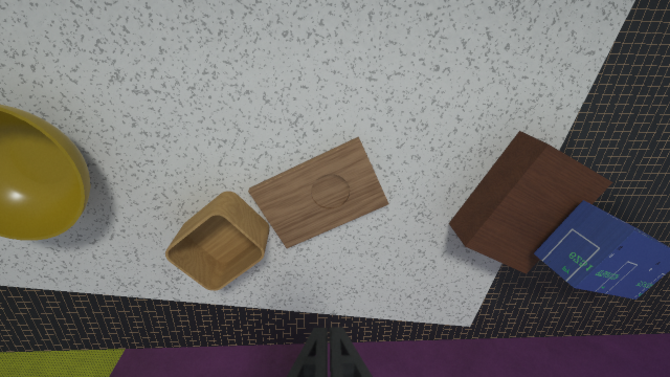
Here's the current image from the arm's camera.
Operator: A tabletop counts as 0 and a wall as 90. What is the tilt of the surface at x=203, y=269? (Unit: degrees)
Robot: 90 deg
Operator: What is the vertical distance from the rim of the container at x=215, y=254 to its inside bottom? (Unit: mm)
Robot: 44 mm
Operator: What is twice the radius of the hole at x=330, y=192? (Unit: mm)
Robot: 41 mm
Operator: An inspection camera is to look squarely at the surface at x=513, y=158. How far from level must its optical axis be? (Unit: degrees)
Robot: 0 deg
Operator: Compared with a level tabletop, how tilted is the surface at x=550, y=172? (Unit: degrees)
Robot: 0 deg
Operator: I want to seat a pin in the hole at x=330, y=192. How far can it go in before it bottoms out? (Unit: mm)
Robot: 4 mm
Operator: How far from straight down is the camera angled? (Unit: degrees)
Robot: 26 deg
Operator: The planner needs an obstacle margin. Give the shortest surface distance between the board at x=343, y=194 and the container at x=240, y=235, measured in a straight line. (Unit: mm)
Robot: 5 mm
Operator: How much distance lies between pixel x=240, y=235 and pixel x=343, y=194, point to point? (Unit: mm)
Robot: 126 mm
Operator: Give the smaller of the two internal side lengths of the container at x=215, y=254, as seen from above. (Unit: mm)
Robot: 64 mm
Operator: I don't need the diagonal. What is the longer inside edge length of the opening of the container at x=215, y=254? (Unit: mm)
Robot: 76 mm
